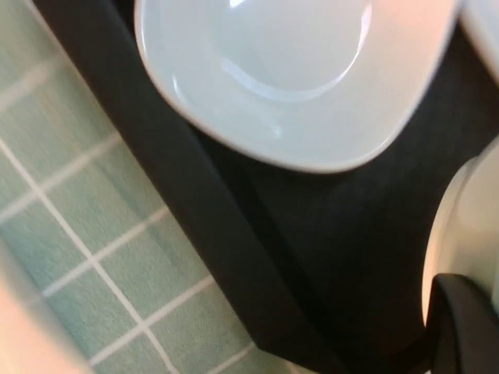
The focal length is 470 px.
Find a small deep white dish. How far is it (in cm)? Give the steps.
Position in the image: (296, 76)
Edges: (156, 86), (427, 86)
Apparent span = 427 − 156 = 271 px
Real span ≈ 11.3 cm
Depth = focal length × real span ÷ apparent span = 470 × 11.3 ÷ 271 = 19.6 cm
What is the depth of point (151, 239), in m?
0.219
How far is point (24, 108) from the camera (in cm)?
20.5
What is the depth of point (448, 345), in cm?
9.8
